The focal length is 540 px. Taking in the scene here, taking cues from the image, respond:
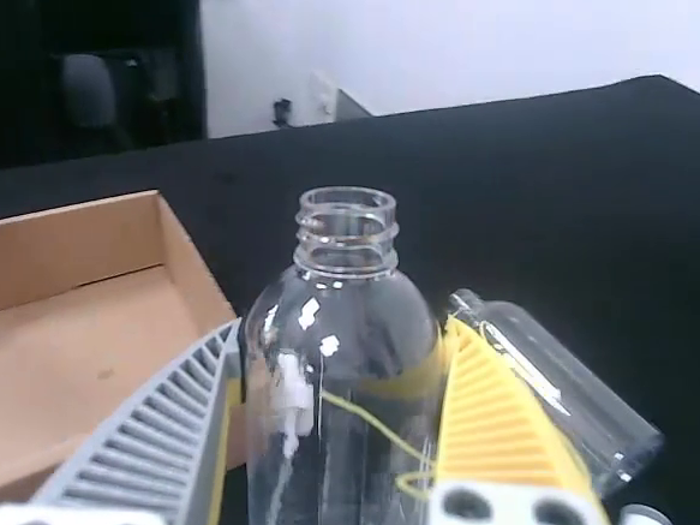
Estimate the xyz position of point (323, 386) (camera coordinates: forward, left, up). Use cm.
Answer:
(10.7, 0.5, -2.4)

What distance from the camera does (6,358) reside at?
0.957 ft

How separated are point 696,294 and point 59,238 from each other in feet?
1.36

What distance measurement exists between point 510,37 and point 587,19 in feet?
0.40

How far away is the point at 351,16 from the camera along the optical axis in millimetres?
1112

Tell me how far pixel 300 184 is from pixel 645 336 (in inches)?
11.41

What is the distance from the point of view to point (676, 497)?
0.838 feet

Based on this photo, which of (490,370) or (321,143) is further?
(321,143)

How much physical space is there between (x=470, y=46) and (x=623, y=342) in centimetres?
66.7

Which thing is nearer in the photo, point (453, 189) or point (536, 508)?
point (536, 508)

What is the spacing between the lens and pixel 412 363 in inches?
4.28

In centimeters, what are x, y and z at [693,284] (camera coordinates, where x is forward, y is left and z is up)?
(39.7, -24.2, -1.5)

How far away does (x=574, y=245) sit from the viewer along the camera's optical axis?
43.0cm

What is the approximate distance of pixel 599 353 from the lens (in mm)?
332

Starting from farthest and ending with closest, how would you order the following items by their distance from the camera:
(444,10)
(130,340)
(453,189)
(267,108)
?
(267,108)
(444,10)
(453,189)
(130,340)

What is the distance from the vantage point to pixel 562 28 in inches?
29.24

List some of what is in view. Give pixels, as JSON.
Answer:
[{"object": "clear open-necked bottle", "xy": [340, 371]}]

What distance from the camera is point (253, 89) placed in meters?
1.47
